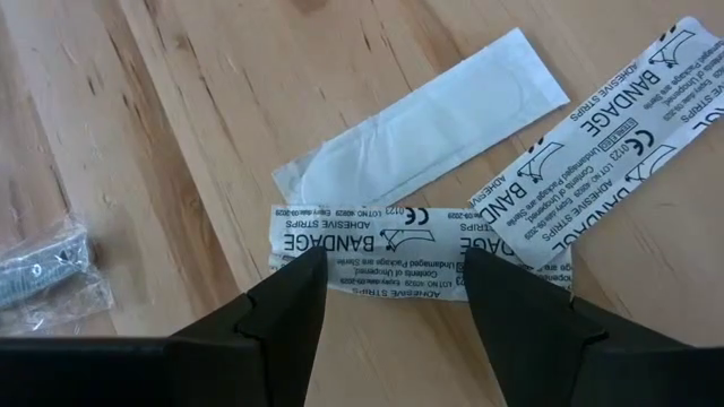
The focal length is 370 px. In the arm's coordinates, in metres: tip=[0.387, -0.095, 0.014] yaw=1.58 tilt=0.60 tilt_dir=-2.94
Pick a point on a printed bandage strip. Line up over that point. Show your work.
Printed bandage strip: pixel (419, 253)
Going straight down, the gripper lands at: (398, 270)
Offset right in the image ≈ 0.006 m
Offset up in the image ≈ 0.005 m
Image right, in the arm's axes = (cos(yaw), sin(yaw)) = (cos(1.58), sin(1.58)) = (-0.009, 1.000)
Image up, in the arm's axes = (-sin(yaw), cos(yaw)) = (-1.000, -0.009)
Move = offset right * image right + offset up * image up = 0.006 * (-0.009, 1.000) + 0.005 * (-1.000, -0.009) = (-0.005, 0.006) m
New position = tip + move = (0.387, -0.095) + (-0.005, 0.006) = (0.382, -0.089) m
Length of the move = sqrt((-0.005)^2 + 0.006^2) = 0.008 m
Lined up already (within 0.02 m)? 0.008 < 0.02, so yes
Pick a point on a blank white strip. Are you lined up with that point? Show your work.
Blank white strip: pixel (424, 113)
Going straight down, the gripper lands at: (398, 270)
Offset right in the image ≈ 0.010 m
Offset up in the image ≈ 0.049 m
Image right, in the arm's axes = (cos(yaw), sin(yaw)) = (cos(1.58), sin(1.58)) = (-0.009, 1.000)
Image up, in the arm's axes = (-sin(yaw), cos(yaw)) = (-1.000, -0.009)
Move = offset right * image right + offset up * image up = 0.010 * (-0.009, 1.000) + 0.049 * (-1.000, -0.009) = (-0.049, 0.010) m
New position = tip + move = (0.387, -0.095) + (-0.049, 0.010) = (0.338, -0.085) m
Length of the move = sqrt((-0.049)^2 + 0.010^2) = 0.050 m
Lined up (within 0.02 m)? 0.050 >= 0.02, so no
